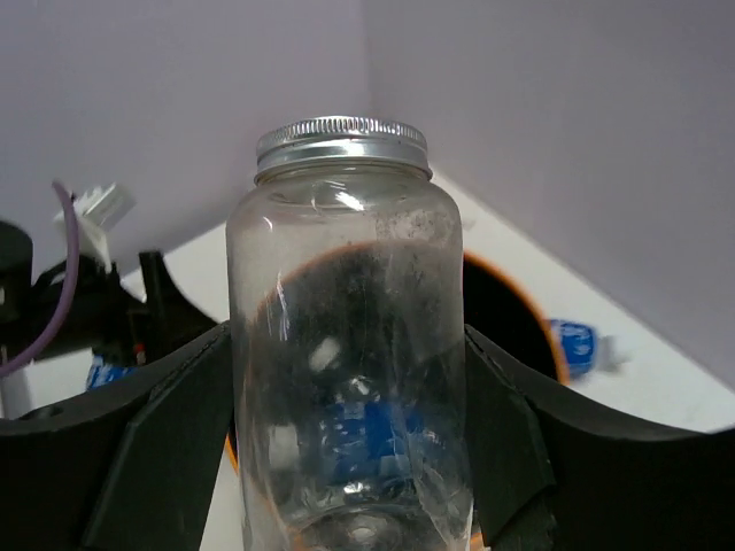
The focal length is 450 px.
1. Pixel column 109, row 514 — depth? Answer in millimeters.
73 mm
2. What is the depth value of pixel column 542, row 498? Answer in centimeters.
7.7 cm
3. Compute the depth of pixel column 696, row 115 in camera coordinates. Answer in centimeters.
39.7 cm
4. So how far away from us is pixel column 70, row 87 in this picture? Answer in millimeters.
548 mm
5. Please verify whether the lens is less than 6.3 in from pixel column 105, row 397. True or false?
true
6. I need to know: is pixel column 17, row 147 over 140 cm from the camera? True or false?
false
